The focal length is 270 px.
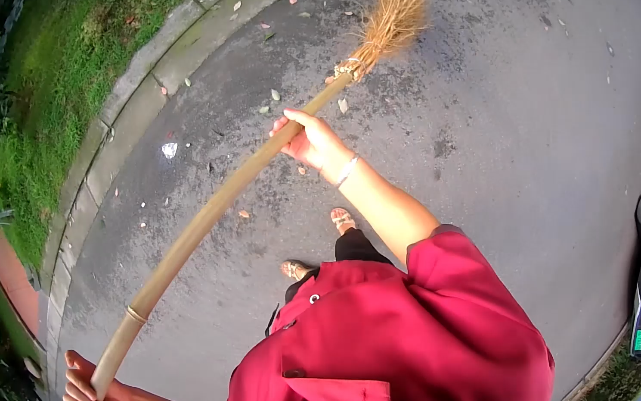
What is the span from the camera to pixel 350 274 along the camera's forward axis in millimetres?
489

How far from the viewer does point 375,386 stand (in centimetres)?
15.2

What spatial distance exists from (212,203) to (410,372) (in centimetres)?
28.8

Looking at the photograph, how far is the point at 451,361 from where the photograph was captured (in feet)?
0.517

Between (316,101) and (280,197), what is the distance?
2.879 ft

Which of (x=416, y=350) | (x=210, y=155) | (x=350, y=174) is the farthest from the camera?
(x=210, y=155)

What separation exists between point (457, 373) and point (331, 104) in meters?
1.254

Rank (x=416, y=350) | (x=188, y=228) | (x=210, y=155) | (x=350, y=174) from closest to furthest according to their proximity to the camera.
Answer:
1. (x=416, y=350)
2. (x=188, y=228)
3. (x=350, y=174)
4. (x=210, y=155)

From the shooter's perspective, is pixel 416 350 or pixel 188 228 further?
pixel 188 228

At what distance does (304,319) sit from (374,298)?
0.093 meters

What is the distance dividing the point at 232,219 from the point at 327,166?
105.7cm

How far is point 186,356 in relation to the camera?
1465 mm

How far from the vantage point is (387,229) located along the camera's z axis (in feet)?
1.258

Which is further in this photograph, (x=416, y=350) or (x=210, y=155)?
(x=210, y=155)

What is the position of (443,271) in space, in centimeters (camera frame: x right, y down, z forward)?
(13.2, 7.8, 25.9)

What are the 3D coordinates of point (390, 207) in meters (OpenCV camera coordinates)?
(0.101, 0.010, 0.377)

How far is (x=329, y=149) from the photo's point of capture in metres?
0.395

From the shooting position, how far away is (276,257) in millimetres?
1350

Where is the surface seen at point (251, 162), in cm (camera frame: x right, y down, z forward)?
(-9.8, -5.3, 36.4)

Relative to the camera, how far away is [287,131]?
42.1 cm

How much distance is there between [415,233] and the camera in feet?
1.189

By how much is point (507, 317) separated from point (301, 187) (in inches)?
47.04
